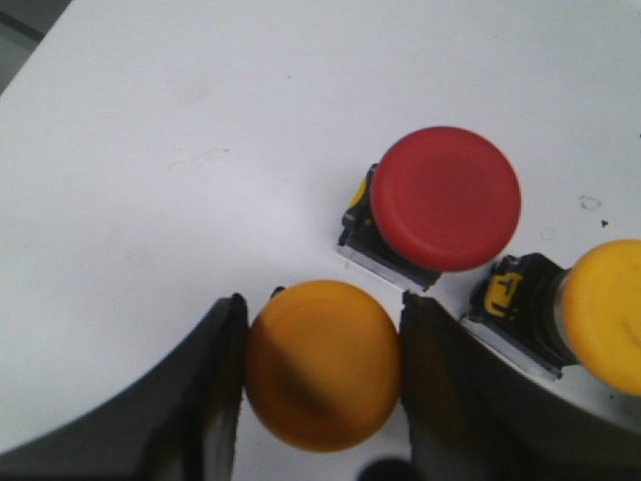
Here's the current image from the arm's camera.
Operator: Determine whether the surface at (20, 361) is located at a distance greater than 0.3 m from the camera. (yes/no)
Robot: No.
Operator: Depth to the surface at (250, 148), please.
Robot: Roughly 0.202 m from the viewpoint.
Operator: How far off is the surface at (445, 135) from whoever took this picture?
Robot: 0.128 m.
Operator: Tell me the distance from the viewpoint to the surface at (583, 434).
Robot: Roughly 0.067 m.
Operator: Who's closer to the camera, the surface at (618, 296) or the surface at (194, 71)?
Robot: Looks like the surface at (618, 296).
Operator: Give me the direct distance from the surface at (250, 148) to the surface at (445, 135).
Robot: roughly 0.096 m
